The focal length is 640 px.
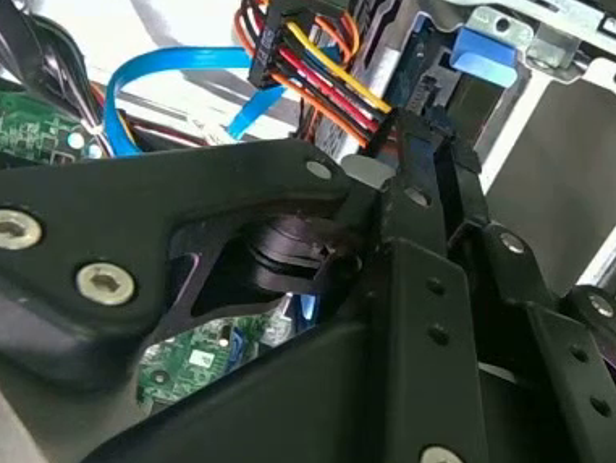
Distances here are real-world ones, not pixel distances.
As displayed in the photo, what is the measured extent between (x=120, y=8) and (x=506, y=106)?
212 millimetres

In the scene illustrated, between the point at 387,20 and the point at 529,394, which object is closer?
the point at 529,394

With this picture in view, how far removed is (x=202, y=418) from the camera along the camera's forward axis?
68 mm

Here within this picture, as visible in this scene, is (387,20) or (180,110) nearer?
(387,20)

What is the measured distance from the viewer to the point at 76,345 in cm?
6.8

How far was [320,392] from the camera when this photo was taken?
7.6 cm

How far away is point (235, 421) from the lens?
0.226 feet

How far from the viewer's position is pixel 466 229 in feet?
0.406

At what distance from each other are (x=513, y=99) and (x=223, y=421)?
0.432ft

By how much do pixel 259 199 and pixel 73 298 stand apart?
0.115ft

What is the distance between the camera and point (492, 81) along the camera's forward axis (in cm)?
16.6

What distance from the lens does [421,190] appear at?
0.120 m

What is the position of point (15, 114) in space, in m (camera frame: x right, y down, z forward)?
(-0.140, -0.057, 0.323)

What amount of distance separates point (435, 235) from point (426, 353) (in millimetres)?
35

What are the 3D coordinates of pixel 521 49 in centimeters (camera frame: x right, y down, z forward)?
(5.4, -4.6, 15.6)

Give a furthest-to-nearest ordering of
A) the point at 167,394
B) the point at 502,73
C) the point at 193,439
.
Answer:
1. the point at 167,394
2. the point at 502,73
3. the point at 193,439

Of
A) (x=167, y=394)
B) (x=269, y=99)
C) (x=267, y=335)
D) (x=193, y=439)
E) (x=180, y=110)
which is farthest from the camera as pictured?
(x=167, y=394)

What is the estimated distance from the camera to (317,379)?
0.078 m

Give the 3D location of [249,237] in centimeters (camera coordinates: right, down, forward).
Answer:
(-0.9, 0.1, 11.0)

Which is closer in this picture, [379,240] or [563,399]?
[563,399]

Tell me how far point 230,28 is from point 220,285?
0.231m

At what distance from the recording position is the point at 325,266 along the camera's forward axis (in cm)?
11.5
